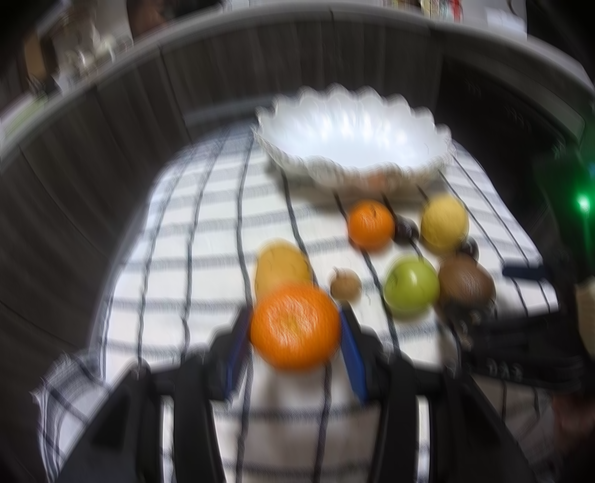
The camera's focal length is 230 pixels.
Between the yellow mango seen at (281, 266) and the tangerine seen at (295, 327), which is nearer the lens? The tangerine is closer to the camera.
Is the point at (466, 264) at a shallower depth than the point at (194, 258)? yes
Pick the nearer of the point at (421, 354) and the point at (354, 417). That's the point at (354, 417).
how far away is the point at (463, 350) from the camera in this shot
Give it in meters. About 0.089 m.
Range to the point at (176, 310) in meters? The point at (176, 310) sits about 0.200 m away.
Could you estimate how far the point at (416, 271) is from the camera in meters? Estimated at 0.156 m.
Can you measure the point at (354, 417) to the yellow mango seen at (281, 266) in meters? Just about 0.134 m.
